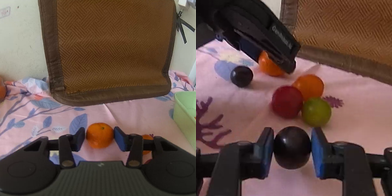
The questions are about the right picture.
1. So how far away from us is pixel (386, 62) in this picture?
about 0.388 m
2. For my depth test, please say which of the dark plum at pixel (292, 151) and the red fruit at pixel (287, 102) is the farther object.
the red fruit
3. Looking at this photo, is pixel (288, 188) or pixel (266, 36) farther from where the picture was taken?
pixel (266, 36)
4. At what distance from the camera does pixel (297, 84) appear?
about 0.253 m
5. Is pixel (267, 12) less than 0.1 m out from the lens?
no
